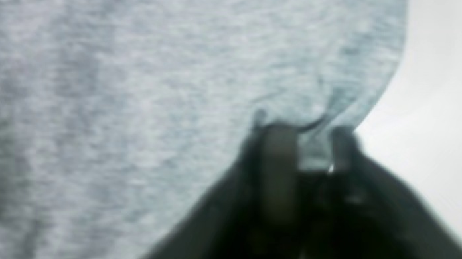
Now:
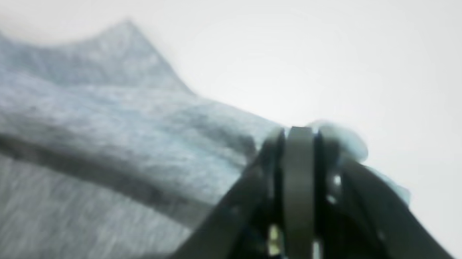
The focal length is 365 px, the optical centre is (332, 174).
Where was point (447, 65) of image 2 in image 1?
out of view
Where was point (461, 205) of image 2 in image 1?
out of view
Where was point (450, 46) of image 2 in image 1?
out of view
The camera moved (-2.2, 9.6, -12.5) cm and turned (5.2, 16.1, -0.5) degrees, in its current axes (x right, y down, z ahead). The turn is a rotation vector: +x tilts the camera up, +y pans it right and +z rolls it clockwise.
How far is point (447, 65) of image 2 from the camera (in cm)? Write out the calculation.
Match in image 1: out of view, so can't triangulate
Estimated depth ≈ 26.4 cm
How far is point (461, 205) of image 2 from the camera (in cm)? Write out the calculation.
Match in image 1: out of view, so can't triangulate
Estimated depth ≈ 26.1 cm
